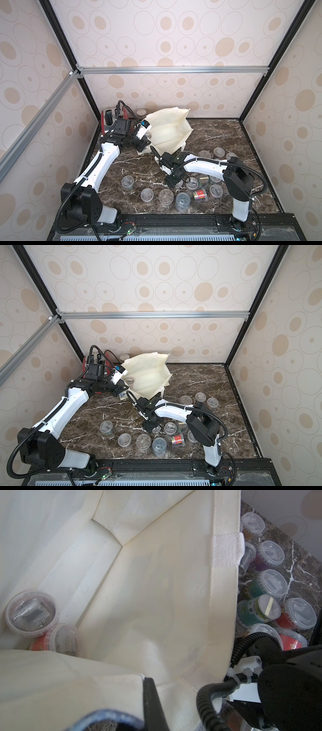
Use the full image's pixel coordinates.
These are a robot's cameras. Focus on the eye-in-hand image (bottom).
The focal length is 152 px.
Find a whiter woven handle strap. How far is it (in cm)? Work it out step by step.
Position in the image: (227, 552)
Edges: (227, 534), (228, 566)
Size in pixels = √((228 - 227)² + (566 - 534)²) = 32 px
Actual size ≈ 3.5 cm
Depth = focal length · actual size / size in pixels = 152 · 3.5 / 32 = 16.6 cm
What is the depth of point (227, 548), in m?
0.170
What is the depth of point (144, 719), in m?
0.064
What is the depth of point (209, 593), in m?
0.178
